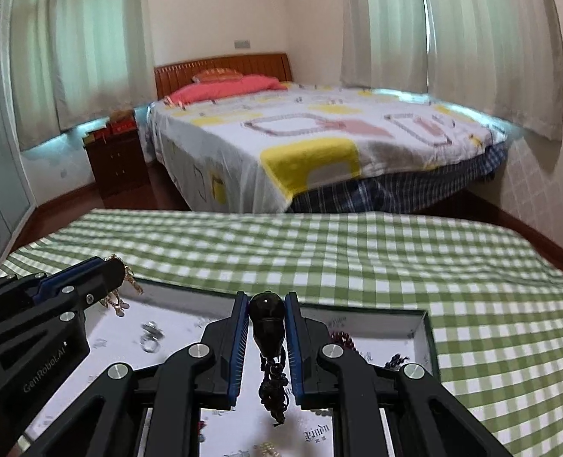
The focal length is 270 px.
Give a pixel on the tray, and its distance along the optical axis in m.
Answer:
(417,332), 0.197 m

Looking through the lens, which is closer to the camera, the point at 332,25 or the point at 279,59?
the point at 332,25

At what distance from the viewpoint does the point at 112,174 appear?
1749mm

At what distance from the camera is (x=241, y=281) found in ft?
0.93

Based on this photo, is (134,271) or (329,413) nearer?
(329,413)

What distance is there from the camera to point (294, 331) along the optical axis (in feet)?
0.29

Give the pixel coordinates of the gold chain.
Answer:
(130, 279)

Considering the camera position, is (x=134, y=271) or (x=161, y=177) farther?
(x=161, y=177)

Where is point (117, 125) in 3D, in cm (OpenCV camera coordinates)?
(-125.9, -81.1, 165.6)

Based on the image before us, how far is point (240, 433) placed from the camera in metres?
0.15

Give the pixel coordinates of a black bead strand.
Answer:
(267, 323)

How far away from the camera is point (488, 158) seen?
948mm

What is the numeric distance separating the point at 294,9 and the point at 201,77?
49.58 inches

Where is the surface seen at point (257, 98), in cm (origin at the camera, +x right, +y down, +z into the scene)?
(-12.8, -75.0, 139.7)

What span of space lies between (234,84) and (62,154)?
163.4cm

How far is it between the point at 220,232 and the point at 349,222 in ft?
0.64

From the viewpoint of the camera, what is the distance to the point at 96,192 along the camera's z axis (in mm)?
1938

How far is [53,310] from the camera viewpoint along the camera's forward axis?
77mm

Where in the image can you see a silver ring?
(149, 340)

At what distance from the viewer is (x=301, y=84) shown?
2.33 meters

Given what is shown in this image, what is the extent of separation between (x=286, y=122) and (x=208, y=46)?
2072 millimetres
